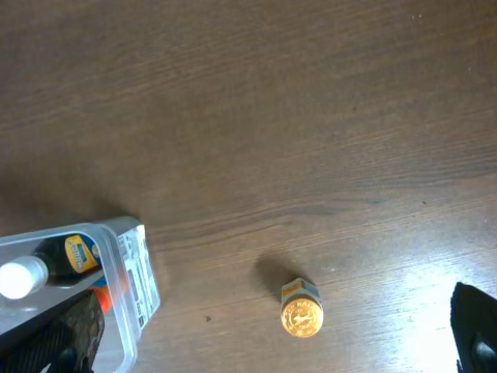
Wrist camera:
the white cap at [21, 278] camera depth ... 0.256 m.
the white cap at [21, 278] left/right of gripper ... Left.
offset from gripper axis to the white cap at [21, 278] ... 0.187 m to the left, then 0.100 m down.
